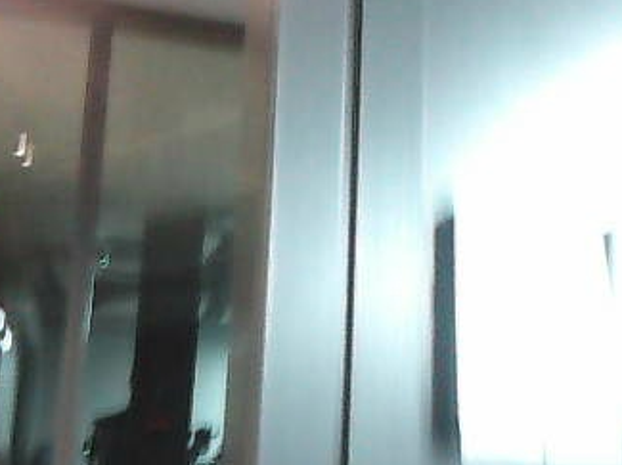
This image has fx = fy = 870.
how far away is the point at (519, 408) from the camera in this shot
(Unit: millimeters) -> approx. 293 mm
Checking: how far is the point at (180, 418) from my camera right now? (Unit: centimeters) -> approx. 274.8 cm
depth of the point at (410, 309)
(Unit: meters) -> approx. 0.281 m
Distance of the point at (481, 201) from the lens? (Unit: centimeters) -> approx. 31.2 cm
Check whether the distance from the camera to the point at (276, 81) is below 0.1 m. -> no
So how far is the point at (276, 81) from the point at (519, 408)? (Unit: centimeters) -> approx. 13.7 cm
